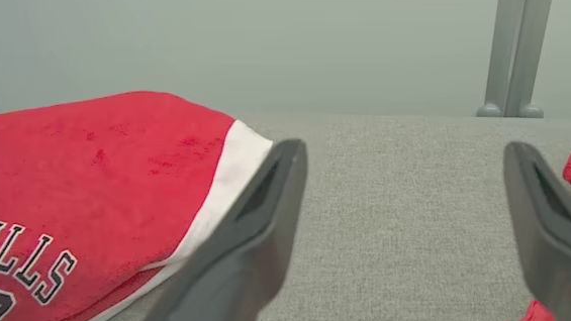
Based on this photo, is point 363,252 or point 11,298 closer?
point 11,298

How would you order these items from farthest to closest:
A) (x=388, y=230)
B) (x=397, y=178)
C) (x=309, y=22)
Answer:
(x=309, y=22)
(x=397, y=178)
(x=388, y=230)

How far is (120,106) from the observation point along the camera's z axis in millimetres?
351

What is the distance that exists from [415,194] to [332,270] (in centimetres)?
9.0

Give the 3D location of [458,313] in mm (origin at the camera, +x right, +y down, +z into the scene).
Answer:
(91, 82, 254)

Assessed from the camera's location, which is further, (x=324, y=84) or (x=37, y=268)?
(x=324, y=84)

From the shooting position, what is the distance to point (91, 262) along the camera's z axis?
0.263m

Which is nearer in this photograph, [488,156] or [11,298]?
[11,298]

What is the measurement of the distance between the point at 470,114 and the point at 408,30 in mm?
172

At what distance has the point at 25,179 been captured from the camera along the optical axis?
0.287 meters

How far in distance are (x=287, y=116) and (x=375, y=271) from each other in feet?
0.730

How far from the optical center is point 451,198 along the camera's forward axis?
1.091 feet

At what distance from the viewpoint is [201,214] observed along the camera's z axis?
1.004 ft

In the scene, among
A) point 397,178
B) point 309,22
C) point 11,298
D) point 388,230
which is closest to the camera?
point 11,298

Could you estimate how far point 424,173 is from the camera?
36.2 centimetres

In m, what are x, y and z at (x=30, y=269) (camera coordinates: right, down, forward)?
(-0.113, 0.049, 0.251)

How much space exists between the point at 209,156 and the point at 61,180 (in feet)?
0.271

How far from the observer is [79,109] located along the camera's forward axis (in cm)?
34.4

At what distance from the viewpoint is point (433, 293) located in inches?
10.53

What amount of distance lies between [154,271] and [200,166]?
0.072 meters

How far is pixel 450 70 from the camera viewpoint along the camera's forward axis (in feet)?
2.326

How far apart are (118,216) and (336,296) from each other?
0.123 meters

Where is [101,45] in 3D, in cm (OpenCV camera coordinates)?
(-26.6, -17.1, 78.4)
